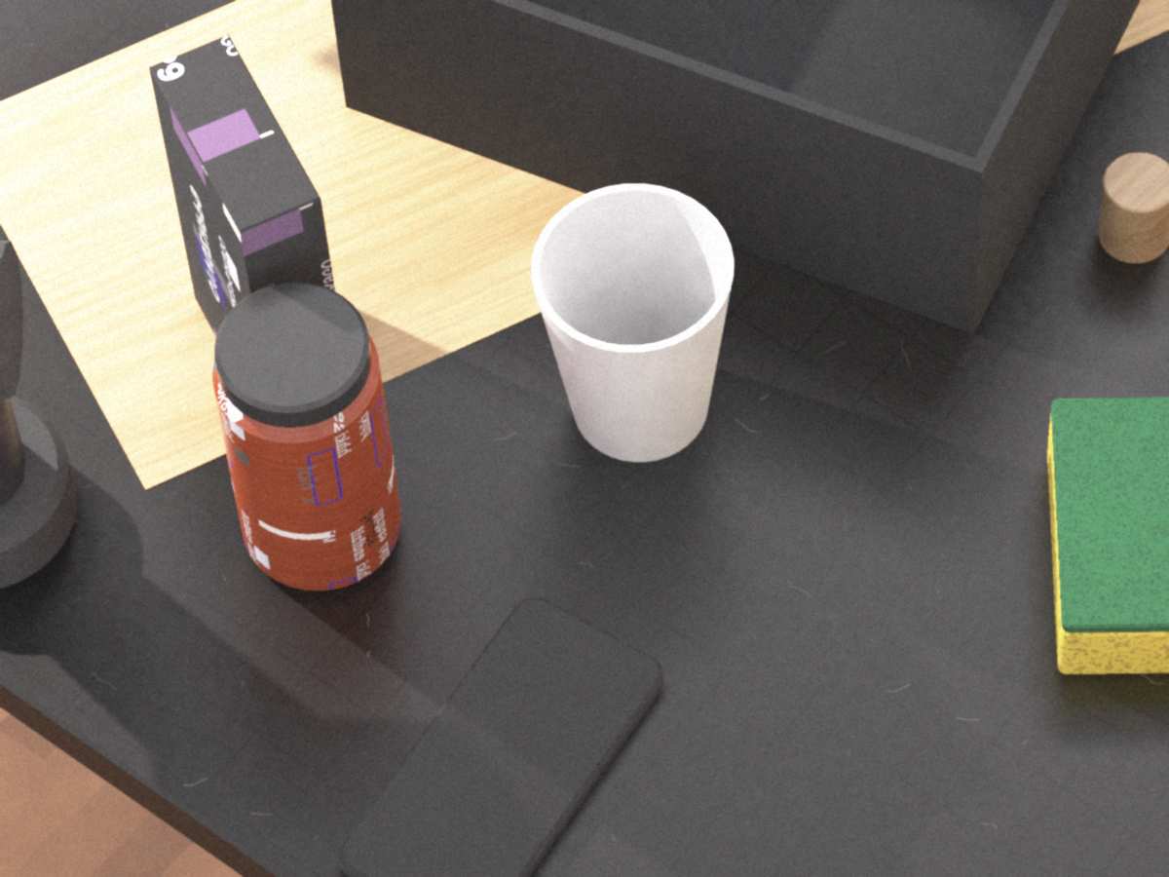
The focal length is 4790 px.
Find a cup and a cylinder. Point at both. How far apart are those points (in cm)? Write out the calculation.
Cup: pixel (635, 296), depth ≈ 201.5 cm
Cylinder: pixel (1135, 208), depth ≈ 202.6 cm
Difference in the image plane ≈ 21.5 cm
Depth difference = 202.6 - 201.5 = 1.1 cm
Distance = √(difference in the image plane² + depth difference²) = √(21.5² + 1.1²) = 21.5 cm
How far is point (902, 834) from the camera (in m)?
1.920
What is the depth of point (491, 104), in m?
2.063
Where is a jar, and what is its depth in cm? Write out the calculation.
Location: (307, 436)
Opposite edges: (226, 452), (387, 420)
Apparent span = √((387 - 226)² + (452 - 420)²) = 164 px
Real span ≈ 6.6 cm
Distance = focal length · real span / apparent span = 4790 · 6.6 / 164 = 192.8 cm
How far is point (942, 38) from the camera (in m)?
2.121
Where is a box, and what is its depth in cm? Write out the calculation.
Location: (236, 182)
Opposite edges: (215, 39), (265, 286)
Apparent span = √((265 - 215)² + (286 - 39)²) = 252 px
Real span ≈ 10.3 cm
Distance = focal length · real span / apparent span = 4790 · 10.3 / 252 = 195.8 cm
